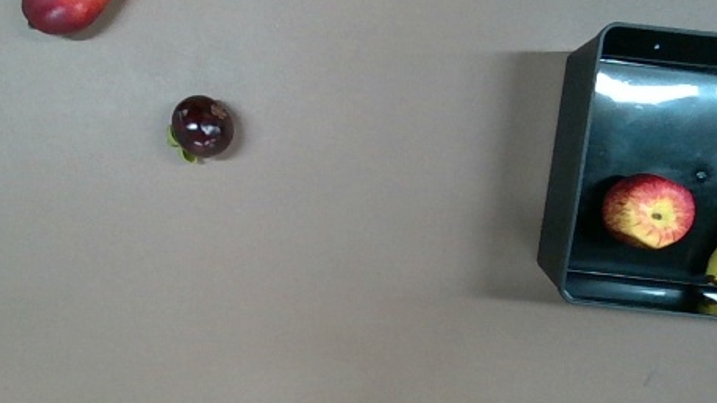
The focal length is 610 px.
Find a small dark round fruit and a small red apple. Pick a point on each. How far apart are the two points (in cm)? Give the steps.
Small dark round fruit: pixel (202, 127), depth: about 57.1 cm
Small red apple: pixel (650, 211), depth: about 55.2 cm
Difference across the image: about 42.2 cm
Depth difference = 57.1 - 55.2 = 1.9 cm
Straight-line distance = sqrt(difference across the image^2 + depth difference^2) = sqrt(42.2^2 + 1.9^2) = 42.2 cm
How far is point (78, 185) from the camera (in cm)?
63.9
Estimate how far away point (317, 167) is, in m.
0.626
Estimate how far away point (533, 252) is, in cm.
62.9
